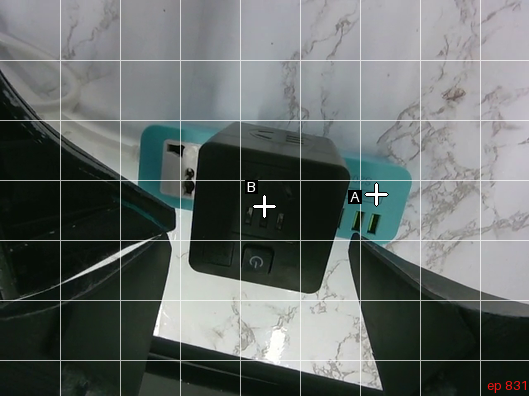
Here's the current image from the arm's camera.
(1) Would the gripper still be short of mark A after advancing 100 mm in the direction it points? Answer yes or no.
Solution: no
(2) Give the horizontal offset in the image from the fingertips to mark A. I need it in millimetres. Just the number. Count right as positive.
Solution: 67
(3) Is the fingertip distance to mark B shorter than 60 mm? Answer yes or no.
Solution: yes
